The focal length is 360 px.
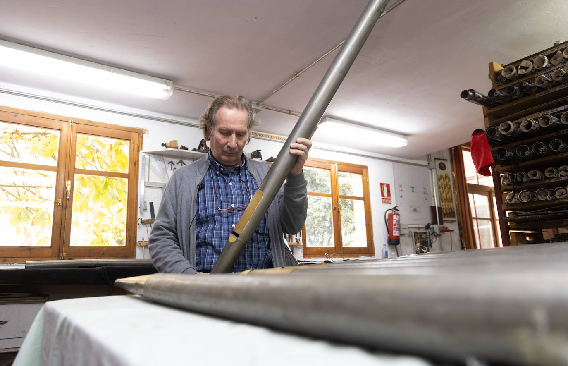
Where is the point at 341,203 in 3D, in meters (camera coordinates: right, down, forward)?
(1.03, 0.37, 6.41)

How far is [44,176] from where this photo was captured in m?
4.07

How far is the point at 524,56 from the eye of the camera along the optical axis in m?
3.96

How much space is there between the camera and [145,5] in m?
2.88

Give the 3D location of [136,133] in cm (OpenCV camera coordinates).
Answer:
(-196, -65, 470)

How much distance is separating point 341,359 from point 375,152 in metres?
7.11

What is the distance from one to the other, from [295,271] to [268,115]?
4777 millimetres

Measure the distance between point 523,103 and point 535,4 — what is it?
141 centimetres

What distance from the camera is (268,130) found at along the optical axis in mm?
5766

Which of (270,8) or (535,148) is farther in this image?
(270,8)

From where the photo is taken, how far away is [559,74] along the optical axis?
2092 millimetres

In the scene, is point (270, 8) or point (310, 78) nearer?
point (270, 8)

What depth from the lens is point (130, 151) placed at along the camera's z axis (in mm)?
4625

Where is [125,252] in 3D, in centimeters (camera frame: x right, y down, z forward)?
(-194, 85, 435)

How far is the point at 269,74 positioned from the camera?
4035mm

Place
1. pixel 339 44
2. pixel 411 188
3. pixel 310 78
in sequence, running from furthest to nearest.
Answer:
pixel 411 188, pixel 310 78, pixel 339 44

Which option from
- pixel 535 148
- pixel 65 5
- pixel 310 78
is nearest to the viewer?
pixel 535 148

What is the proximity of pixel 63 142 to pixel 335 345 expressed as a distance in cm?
477

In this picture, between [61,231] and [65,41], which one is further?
[61,231]

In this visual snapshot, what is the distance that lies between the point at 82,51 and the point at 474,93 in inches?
139

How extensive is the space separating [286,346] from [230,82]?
4207mm

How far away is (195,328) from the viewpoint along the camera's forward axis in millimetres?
369

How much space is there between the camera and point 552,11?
3.15 m
